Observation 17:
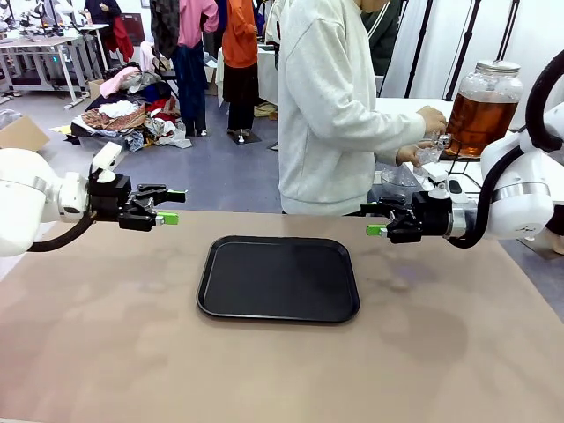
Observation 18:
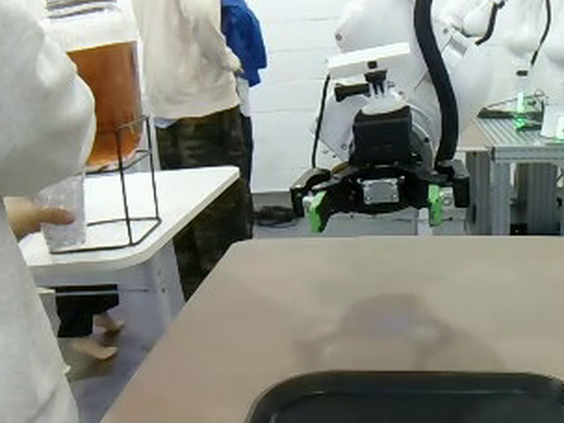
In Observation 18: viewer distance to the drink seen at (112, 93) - 37 inches
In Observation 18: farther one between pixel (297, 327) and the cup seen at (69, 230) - the cup seen at (69, 230)
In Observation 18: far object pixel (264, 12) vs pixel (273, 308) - pixel (264, 12)
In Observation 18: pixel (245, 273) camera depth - 33 inches
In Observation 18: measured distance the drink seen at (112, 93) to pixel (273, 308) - 17 inches
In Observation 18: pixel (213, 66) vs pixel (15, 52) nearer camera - pixel (15, 52)
